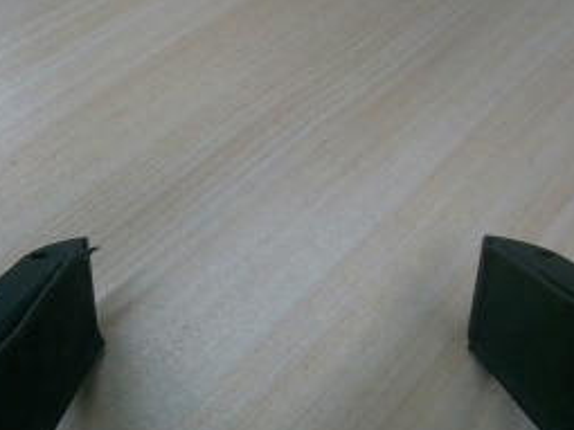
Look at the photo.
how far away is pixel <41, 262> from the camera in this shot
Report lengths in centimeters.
The depth is 7.3 cm.
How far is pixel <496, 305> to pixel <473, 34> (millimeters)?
Estimated: 103 mm.
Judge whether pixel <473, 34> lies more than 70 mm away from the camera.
Yep.
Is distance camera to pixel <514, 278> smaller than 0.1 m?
Yep.
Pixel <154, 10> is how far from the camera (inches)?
6.1 in, roughly.
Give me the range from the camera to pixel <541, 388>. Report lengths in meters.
Around 0.079 m.
